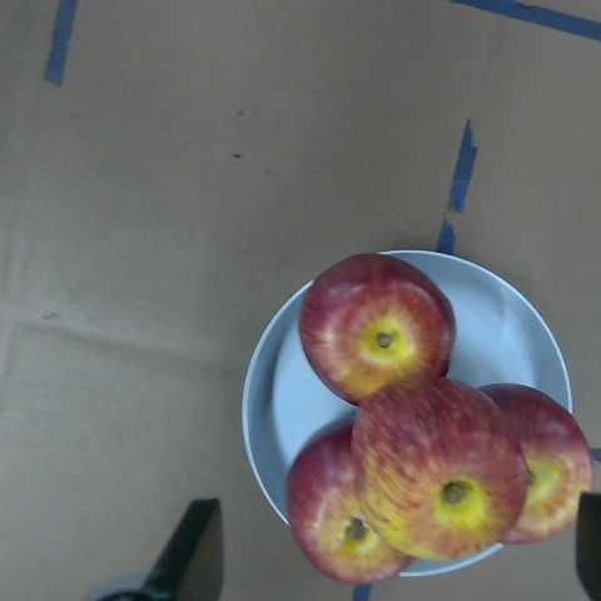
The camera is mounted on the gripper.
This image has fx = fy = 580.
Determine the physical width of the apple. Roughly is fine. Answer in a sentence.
The physical width of the apple comes out to 3 in.
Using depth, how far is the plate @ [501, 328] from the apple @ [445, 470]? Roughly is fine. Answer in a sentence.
The estimated distance from the apple to the plate is 5 in.
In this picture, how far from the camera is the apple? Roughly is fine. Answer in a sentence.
The image puts the apple at a depth of 9 in.
